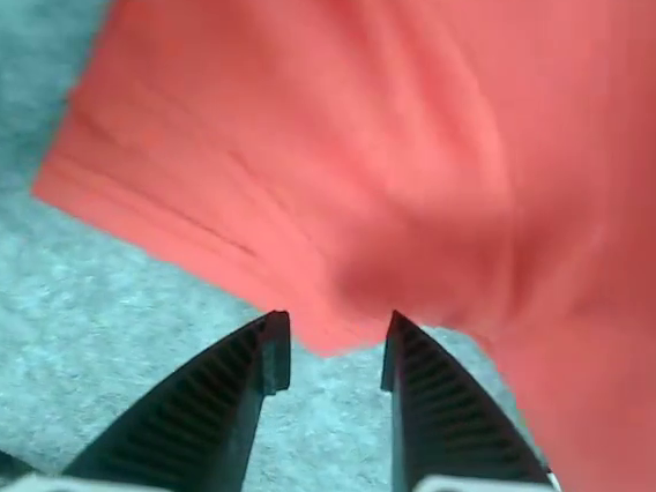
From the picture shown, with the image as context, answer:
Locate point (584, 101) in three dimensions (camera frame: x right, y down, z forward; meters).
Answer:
(0.064, -0.036, 0.131)

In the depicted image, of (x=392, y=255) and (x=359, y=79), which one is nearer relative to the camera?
(x=359, y=79)

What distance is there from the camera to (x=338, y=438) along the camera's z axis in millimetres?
208

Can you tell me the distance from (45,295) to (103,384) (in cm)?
4.5

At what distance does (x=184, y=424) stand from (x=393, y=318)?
6.0 centimetres

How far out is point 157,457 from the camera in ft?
0.271

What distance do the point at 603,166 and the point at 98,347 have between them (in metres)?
0.172

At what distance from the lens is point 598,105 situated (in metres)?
0.132

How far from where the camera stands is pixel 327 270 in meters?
0.163

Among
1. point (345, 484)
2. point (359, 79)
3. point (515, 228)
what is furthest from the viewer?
point (345, 484)

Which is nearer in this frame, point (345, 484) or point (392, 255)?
point (392, 255)

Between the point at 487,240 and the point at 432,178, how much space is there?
0.027 meters

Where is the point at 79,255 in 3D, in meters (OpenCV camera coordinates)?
(-0.078, 0.003, 0.164)

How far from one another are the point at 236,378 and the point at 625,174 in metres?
0.115

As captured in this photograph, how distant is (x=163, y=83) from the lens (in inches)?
5.23

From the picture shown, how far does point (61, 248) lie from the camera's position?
0.532ft

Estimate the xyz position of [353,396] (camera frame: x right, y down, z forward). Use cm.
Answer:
(1.0, 5.6, 19.6)

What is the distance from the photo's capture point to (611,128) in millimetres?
135

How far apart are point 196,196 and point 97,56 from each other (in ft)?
0.144

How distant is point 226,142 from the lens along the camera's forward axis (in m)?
0.141

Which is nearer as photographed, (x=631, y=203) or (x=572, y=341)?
(x=631, y=203)

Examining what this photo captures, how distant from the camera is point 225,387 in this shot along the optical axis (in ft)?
0.333

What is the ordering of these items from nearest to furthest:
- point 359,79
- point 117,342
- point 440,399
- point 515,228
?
point 440,399 < point 359,79 < point 515,228 < point 117,342
